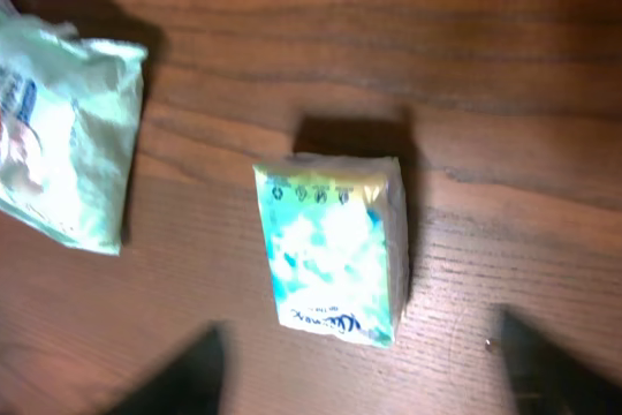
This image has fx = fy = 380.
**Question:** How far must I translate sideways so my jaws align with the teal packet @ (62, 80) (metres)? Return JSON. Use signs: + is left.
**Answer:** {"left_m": 0.117}

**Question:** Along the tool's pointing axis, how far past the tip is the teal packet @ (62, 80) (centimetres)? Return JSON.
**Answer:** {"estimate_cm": 8.4}

